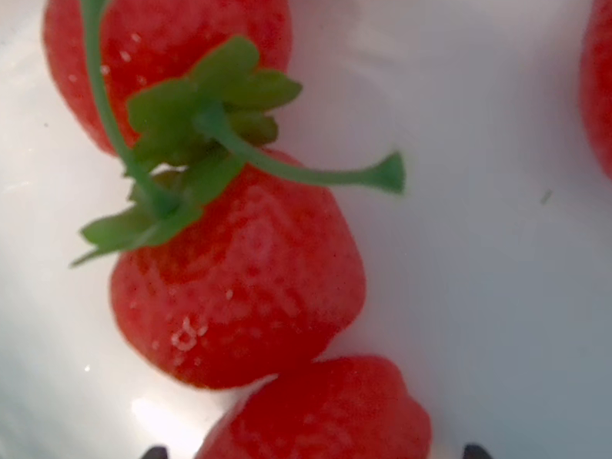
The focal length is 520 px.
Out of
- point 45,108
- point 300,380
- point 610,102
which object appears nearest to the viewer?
point 610,102

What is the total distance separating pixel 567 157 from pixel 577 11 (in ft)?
0.080

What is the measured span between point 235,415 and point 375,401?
2.4cm

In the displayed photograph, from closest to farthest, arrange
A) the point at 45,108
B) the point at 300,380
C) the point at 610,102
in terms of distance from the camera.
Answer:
the point at 610,102, the point at 300,380, the point at 45,108

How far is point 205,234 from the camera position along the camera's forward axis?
0.257 ft

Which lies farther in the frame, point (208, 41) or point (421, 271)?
point (421, 271)

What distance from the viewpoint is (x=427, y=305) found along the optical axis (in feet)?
0.346

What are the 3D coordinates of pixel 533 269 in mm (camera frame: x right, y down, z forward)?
(44, 7, 101)

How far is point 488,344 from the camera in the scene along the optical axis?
0.105 m

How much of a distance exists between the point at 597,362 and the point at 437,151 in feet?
0.158

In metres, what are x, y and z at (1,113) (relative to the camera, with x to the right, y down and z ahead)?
(-0.070, -0.025, 0.116)

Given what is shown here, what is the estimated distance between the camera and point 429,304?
10.6 cm

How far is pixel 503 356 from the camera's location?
0.105 meters

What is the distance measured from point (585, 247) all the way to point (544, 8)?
4.2cm

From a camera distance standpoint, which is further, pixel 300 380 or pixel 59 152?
pixel 59 152

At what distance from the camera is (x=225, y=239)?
78 millimetres

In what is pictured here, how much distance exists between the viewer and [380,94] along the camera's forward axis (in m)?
0.099

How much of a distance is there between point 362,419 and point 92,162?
0.076 m

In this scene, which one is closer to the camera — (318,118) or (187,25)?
(187,25)

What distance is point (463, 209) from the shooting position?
0.101 m

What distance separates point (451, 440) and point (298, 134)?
0.217ft

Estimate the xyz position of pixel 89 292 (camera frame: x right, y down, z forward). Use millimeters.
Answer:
(-50, 13, 120)

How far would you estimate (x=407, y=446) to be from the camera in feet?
0.299
